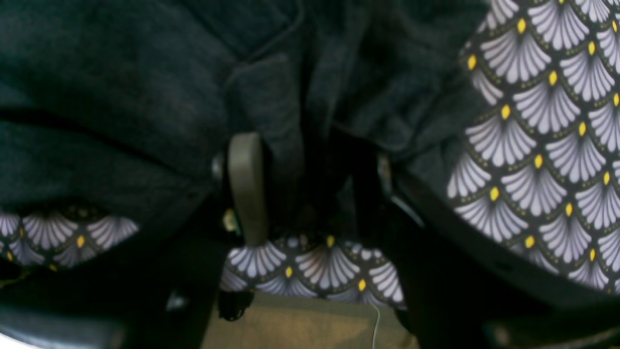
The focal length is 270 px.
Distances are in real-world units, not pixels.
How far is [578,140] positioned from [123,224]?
0.239 m

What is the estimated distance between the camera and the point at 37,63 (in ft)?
0.359

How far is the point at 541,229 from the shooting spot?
13.4 cm

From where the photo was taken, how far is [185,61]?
11.3cm

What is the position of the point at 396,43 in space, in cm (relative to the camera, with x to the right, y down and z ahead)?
(3.3, -5.0, 10.0)

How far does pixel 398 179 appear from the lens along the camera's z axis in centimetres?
8.5

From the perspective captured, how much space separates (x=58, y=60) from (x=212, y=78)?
6.5cm

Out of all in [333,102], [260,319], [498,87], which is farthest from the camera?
[260,319]

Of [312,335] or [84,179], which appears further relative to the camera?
[312,335]

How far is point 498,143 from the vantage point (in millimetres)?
131

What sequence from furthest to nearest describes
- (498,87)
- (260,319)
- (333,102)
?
(260,319)
(498,87)
(333,102)

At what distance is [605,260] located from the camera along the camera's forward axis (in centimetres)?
13.5

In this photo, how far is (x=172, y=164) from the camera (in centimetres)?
12.0

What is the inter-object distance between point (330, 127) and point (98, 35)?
106 mm

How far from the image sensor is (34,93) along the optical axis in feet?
0.369

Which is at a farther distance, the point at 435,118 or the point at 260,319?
the point at 260,319

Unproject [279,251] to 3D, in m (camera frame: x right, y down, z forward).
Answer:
(-0.016, 0.040, 0.140)

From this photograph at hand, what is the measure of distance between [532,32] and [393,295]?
0.146 metres

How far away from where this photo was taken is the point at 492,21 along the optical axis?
12.4cm

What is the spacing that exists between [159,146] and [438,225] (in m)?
0.115

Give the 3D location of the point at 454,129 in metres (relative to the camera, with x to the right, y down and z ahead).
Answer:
(0.060, -0.019, 0.111)

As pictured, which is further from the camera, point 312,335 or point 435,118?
point 312,335

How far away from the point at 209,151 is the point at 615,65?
197 millimetres
